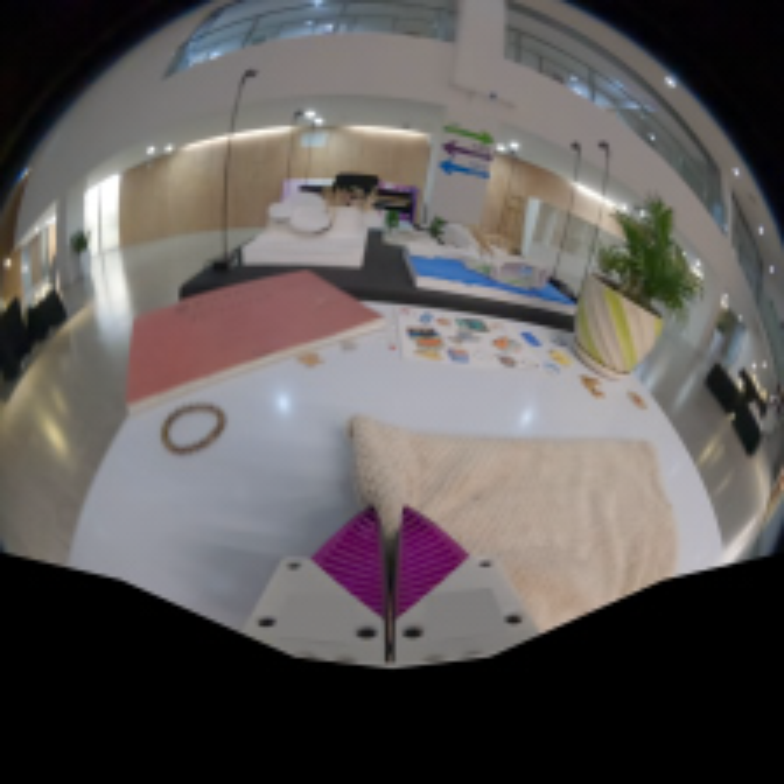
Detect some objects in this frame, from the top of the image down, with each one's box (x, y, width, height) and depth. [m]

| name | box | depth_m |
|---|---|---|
| black chair | [332, 172, 46, 24] | 2.961 |
| potted green plant | [427, 217, 21, 25] | 1.322 |
| red book | [126, 270, 259, 143] | 0.356 |
| sticker sheet | [396, 308, 154, 63] | 0.453 |

